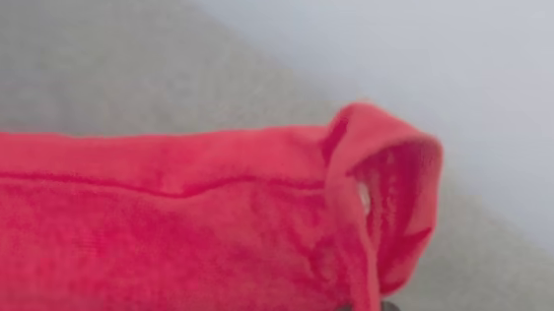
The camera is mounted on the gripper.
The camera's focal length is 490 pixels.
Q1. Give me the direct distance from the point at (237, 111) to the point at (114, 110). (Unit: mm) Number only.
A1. 68

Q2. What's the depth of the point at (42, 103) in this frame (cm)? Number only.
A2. 30

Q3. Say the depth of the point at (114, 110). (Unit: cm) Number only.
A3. 30

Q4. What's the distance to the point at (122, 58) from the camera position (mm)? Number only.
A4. 322

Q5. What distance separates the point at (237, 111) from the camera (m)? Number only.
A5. 0.31

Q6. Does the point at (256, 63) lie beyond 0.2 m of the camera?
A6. Yep.

